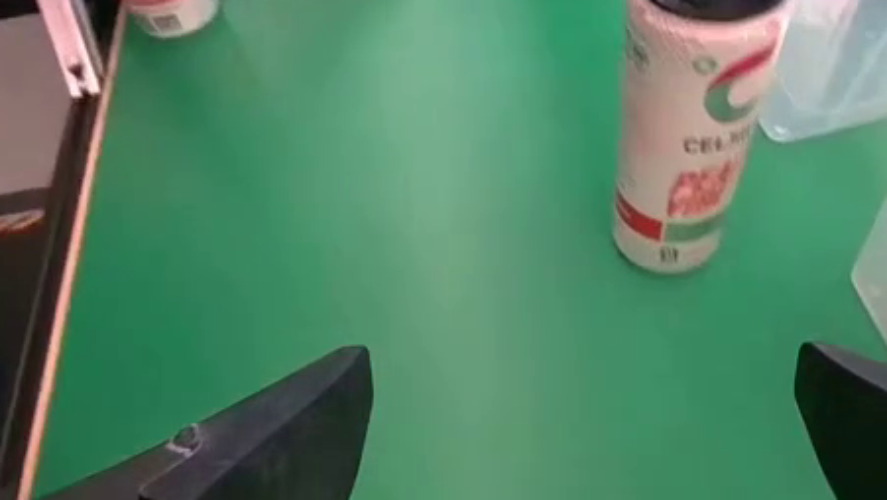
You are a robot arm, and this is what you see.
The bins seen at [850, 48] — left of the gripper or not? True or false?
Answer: False.
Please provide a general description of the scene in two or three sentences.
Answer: A green surface fills most of the view, with a pale printed container with a dark top standing towards the right. Translucent plastic items are partly visible at the right edge, and the bottom of another pale container appears at the upper left. Two dark gripper fingers extend into the view from the lower corners.
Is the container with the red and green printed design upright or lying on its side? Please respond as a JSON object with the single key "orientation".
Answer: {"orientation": "upright"}
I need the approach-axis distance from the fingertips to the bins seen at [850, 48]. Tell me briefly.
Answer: It's 23.8 centimeters.
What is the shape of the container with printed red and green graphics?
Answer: The container is cylindrical.
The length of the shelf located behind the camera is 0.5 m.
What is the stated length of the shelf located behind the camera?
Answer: The stated length of the shelf is 0.5 m.
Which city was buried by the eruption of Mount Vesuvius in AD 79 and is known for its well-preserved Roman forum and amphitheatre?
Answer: The city was Pompeii.
